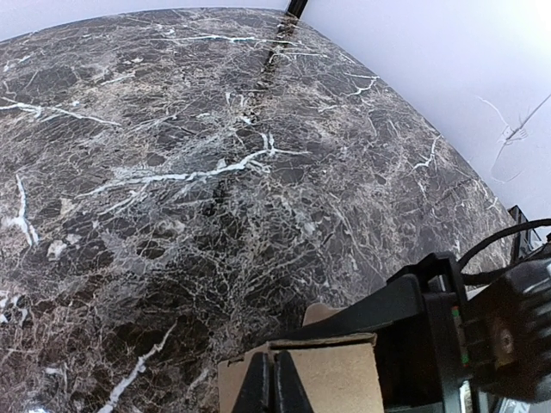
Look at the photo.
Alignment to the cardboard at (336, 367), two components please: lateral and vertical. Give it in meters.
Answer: 0.024 to the right, then 0.010 down
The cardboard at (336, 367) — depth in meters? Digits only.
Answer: 0.100
